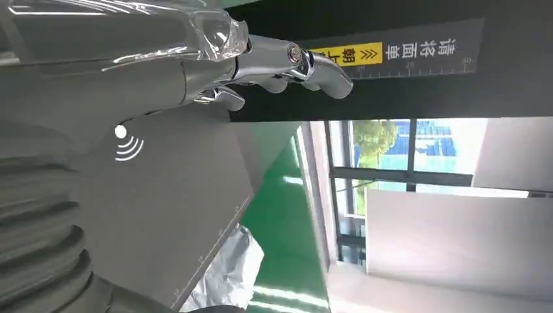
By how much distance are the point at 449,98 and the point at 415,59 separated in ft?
0.16

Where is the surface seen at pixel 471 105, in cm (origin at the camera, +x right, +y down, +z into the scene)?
(17.6, -4.9, 25.6)

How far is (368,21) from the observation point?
25.9 centimetres

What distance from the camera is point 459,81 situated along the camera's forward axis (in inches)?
9.88

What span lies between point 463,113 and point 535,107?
0.05m

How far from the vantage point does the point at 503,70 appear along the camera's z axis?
23.4 centimetres

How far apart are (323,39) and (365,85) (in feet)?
0.21

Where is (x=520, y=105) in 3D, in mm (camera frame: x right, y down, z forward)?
(208, -45, 241)

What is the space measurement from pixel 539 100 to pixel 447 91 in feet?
0.23

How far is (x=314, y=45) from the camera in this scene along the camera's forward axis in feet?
0.95

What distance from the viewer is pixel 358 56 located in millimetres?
277

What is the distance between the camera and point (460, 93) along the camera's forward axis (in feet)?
0.84

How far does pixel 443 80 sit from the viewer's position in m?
0.26

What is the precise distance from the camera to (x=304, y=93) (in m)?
0.32

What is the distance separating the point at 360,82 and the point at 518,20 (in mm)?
130

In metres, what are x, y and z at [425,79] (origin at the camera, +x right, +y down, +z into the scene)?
(0.136, -0.074, 0.262)

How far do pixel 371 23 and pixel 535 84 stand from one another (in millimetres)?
146

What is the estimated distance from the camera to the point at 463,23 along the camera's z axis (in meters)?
0.23
